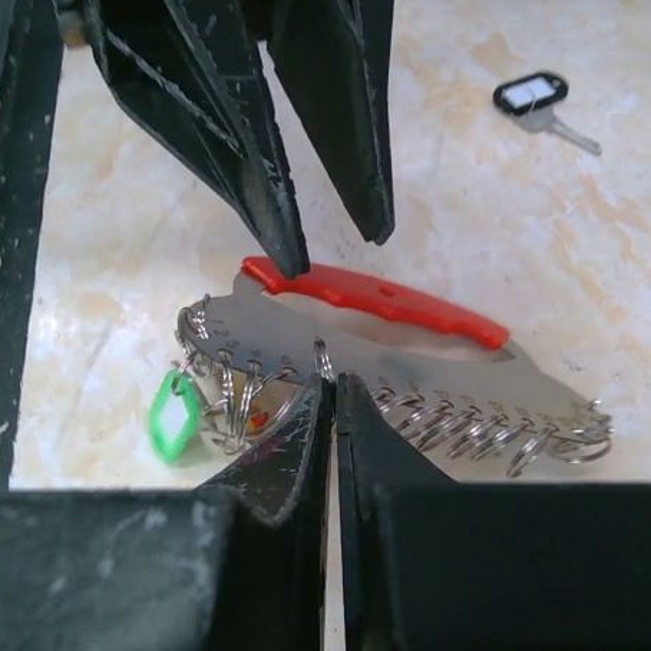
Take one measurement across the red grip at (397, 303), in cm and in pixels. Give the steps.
Real size ≈ 11.5 cm
Edge pixels: (242, 265), (508, 331)
Size in the image = √((508 − 242)² + (331 − 265)²) = 274 px
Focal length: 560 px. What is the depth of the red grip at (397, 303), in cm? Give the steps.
Distance from the camera = focal length × real size ÷ size in the image = 560 × 11.5 ÷ 274 = 23.5 cm
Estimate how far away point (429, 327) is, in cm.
23.6
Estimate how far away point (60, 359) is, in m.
0.230
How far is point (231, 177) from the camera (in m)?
0.159
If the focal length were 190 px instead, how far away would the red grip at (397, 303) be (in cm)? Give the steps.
Distance from the camera = focal length × real size ÷ size in the image = 190 × 11.5 ÷ 274 = 8.0 cm
